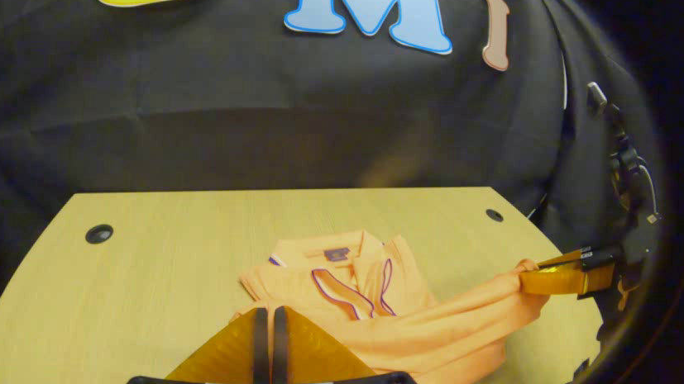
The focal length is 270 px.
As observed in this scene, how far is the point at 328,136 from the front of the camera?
55.9cm

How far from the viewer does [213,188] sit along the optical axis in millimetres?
531

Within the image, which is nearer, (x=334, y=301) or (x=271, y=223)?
(x=334, y=301)

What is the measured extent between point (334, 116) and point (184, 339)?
0.521m

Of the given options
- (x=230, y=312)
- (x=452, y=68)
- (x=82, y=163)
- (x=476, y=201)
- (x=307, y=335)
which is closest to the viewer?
(x=307, y=335)

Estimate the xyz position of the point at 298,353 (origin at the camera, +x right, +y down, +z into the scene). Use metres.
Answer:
(-0.013, 0.075, 0.089)

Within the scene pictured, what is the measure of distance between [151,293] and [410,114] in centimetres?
63.9

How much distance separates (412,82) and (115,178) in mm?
735

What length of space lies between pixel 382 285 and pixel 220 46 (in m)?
0.551

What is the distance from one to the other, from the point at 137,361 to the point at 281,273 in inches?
8.93

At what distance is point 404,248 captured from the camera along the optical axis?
0.415m

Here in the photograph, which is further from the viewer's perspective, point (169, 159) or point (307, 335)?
point (169, 159)

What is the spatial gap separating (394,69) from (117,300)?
699 mm

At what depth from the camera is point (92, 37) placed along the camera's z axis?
0.896 feet

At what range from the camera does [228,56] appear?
1.386 feet

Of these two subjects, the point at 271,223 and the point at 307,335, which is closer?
the point at 307,335

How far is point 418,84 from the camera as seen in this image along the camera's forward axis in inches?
22.02

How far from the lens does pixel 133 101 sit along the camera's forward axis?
0.387 m

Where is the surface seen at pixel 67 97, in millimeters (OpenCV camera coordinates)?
(-579, -261, 305)

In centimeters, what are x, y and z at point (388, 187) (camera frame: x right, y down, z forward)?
(11.9, -1.4, 66.5)

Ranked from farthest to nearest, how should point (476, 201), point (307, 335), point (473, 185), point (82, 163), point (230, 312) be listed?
point (473, 185) → point (476, 201) → point (82, 163) → point (230, 312) → point (307, 335)

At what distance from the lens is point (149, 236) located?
350 mm

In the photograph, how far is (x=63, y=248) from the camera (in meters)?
0.248
